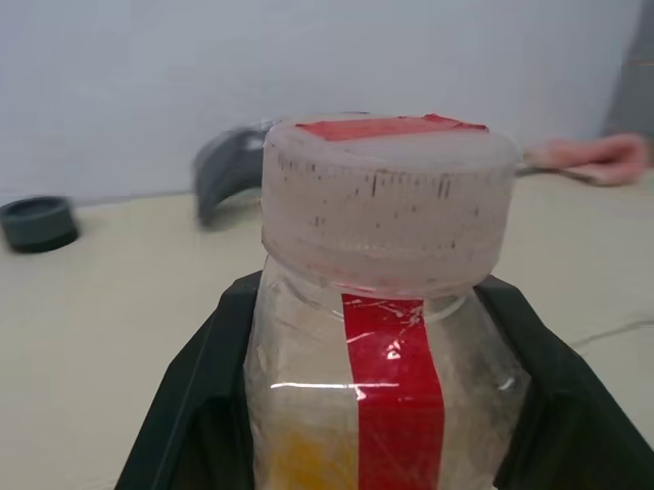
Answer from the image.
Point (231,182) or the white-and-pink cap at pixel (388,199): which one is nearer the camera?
white-and-pink cap at pixel (388,199)
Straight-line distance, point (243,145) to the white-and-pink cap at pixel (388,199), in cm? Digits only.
39.0
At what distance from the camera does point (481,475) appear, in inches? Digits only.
2.5
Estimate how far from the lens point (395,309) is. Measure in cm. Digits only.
6.3
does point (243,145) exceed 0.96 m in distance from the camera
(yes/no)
no
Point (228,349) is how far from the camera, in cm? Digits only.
6.5
